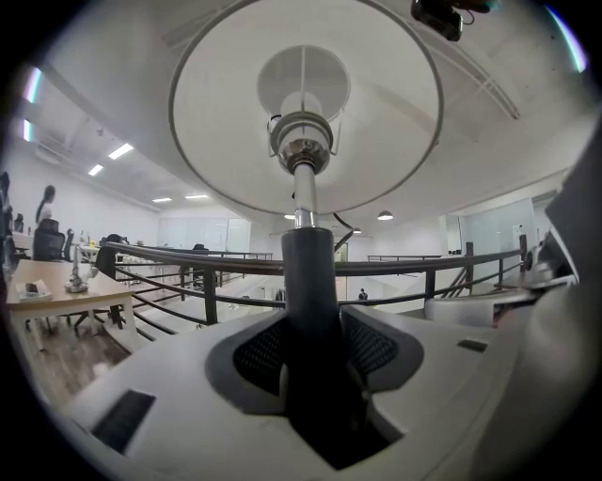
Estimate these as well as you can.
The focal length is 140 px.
Operator: Report the depth value at the surface at column 208, row 296.
A: 48.2 cm B: 72.2 cm
Robot: B
Operator: Say the depth of the surface at column 213, row 318.
A: 70.6 cm B: 125.4 cm C: 395.5 cm D: 222.7 cm
Robot: A
Operator: The surface at column 212, row 295 is how far from the camera?
A: 102.7 cm B: 51.3 cm C: 72.6 cm D: 36.3 cm
Robot: C
Operator: Estimate the distance that separates the surface at column 208, row 296 and the surface at column 213, row 318.
A: 29.7 cm B: 14.4 cm
Robot: B
